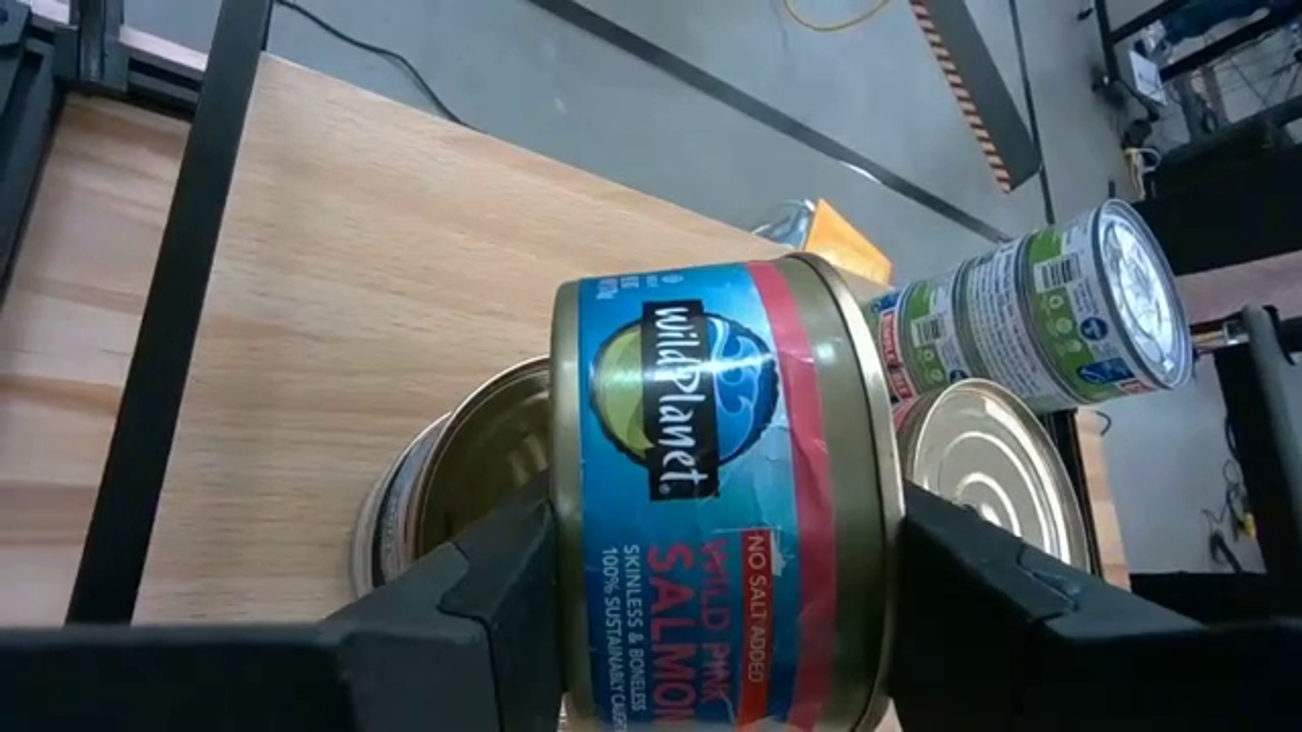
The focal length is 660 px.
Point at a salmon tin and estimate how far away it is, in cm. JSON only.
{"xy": [729, 499], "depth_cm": 8.2}
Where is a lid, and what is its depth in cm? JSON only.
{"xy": [1136, 271], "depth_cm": 28.2}
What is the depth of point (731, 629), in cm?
8.3
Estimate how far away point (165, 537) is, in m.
0.176
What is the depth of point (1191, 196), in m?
3.280
